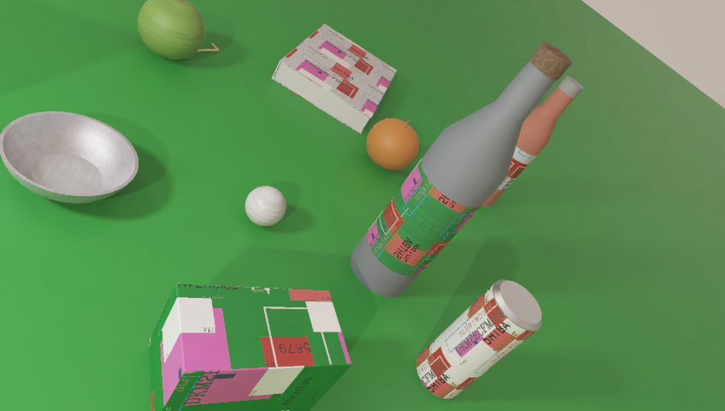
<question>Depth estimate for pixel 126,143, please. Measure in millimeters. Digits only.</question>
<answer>492</answer>
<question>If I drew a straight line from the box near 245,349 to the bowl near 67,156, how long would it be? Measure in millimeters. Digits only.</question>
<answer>281</answer>
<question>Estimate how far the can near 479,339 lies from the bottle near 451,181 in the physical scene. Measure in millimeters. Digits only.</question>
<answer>143</answer>
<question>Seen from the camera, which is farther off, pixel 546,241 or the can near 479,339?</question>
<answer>pixel 546,241</answer>
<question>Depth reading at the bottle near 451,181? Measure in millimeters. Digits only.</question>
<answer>473</answer>
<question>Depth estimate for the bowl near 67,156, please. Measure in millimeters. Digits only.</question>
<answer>483</answer>
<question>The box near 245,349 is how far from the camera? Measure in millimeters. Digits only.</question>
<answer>346</answer>
